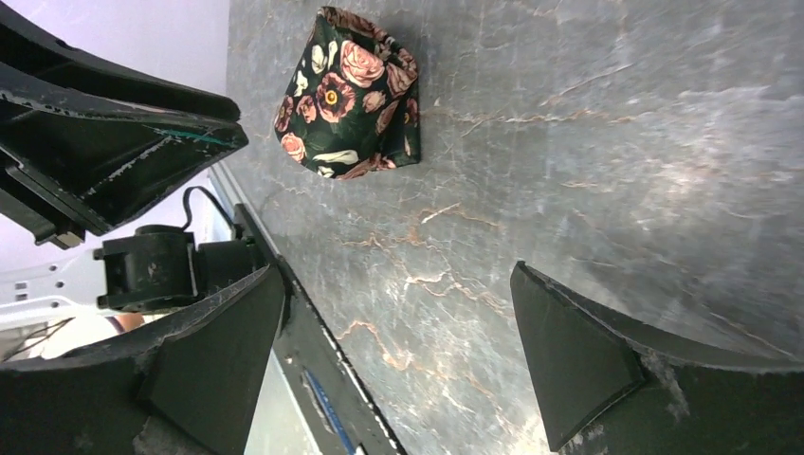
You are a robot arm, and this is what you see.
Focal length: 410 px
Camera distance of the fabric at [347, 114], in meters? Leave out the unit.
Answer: 0.202
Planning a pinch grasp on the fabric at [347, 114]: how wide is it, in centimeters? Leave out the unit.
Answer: 7.3
